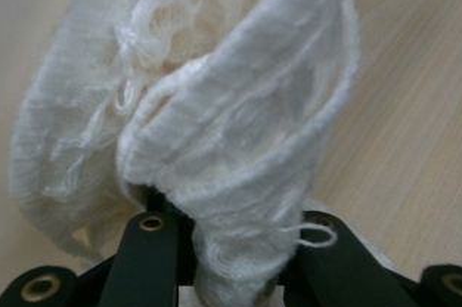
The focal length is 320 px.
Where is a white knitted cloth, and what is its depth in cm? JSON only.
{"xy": [185, 101], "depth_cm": 6.0}
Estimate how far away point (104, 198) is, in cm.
9.3
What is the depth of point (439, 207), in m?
0.135
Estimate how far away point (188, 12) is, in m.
0.070
